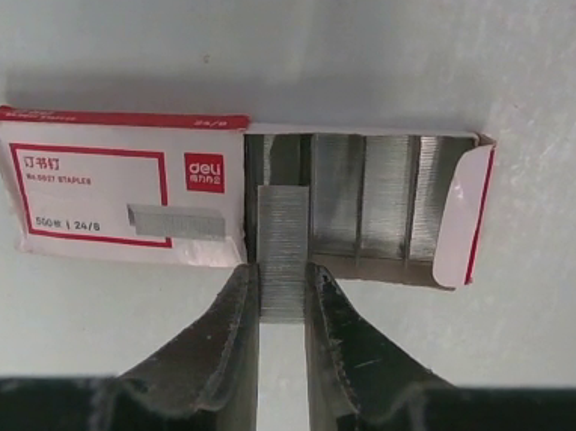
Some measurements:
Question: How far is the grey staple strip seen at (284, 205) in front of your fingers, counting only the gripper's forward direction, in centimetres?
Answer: 1.2 cm.

